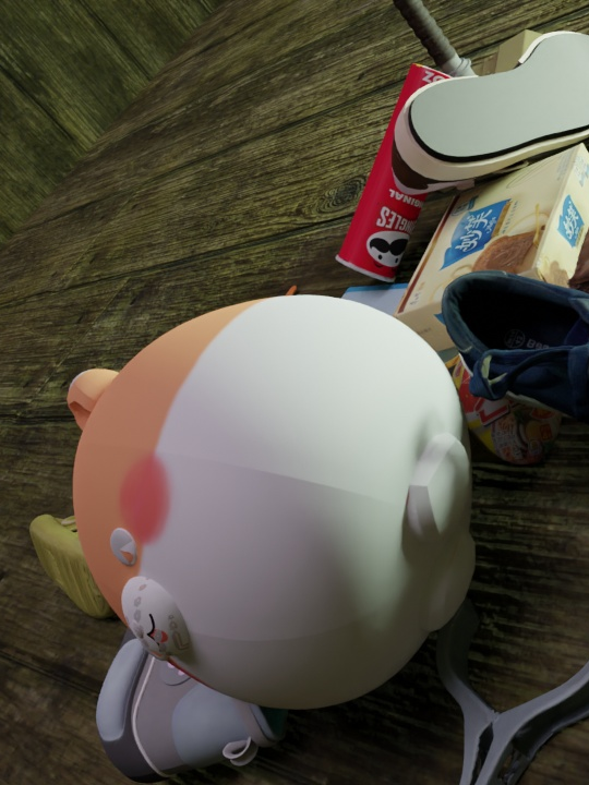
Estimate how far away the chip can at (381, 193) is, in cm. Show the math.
Opposite edges: (440, 71), (362, 274)
True span across the view: about 23.4 cm
Span in pixels = sqrt((440 - 362)^2 + (274 - 71)^2) = 217 px
Focal length: about 1000 px
Distance = focal length * true span / span in pixels = 1000 * 23.4 / 217 = 107.8 cm
